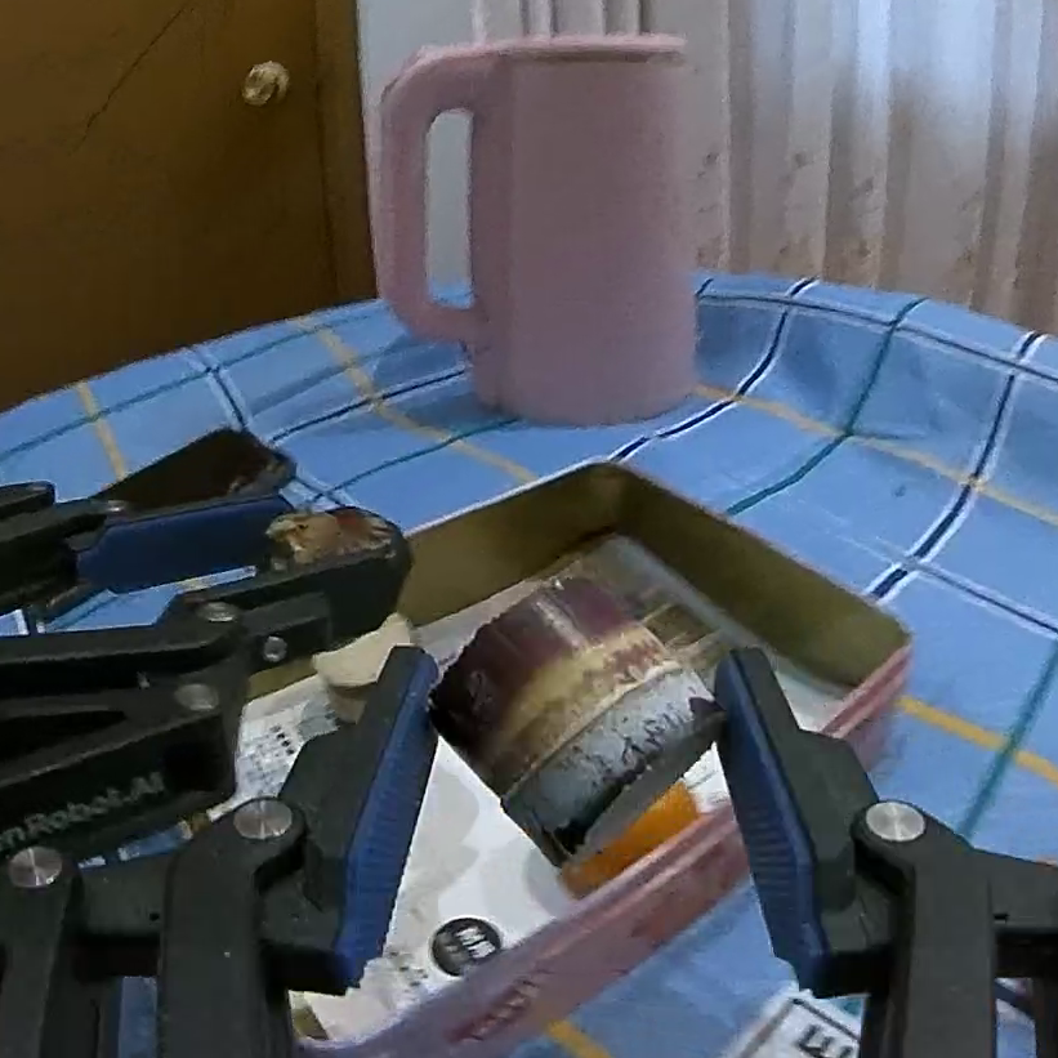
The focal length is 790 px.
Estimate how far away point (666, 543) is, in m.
0.305
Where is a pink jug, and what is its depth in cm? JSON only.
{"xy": [579, 329], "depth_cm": 42.8}
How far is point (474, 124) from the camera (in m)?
0.400
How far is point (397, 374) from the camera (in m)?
0.491
